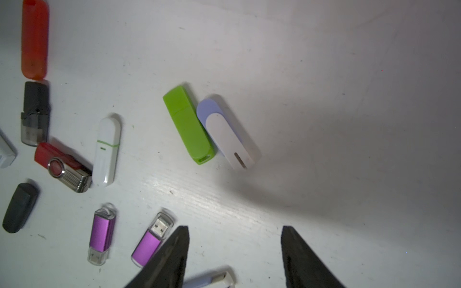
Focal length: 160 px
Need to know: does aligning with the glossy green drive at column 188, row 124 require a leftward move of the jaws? yes
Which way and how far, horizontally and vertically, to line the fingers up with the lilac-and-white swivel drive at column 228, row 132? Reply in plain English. Move 0.002 m to the left and 0.040 m up.
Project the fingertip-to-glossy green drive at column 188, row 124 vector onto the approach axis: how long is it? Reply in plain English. About 0.052 m along the axis.
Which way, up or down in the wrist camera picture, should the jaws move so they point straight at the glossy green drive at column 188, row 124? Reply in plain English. In the picture, up.
